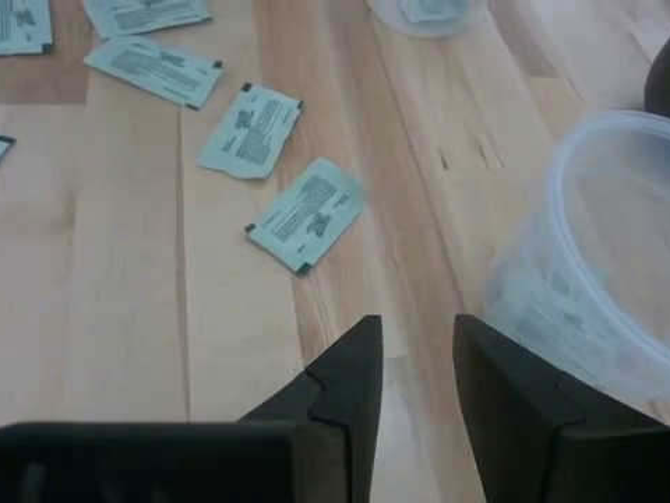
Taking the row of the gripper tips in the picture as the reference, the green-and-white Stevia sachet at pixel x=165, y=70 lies above it.
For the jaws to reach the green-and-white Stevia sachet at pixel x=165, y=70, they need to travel 4.9 in to the left, 2.5 in up and 6.5 in forward.
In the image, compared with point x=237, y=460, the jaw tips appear higher.
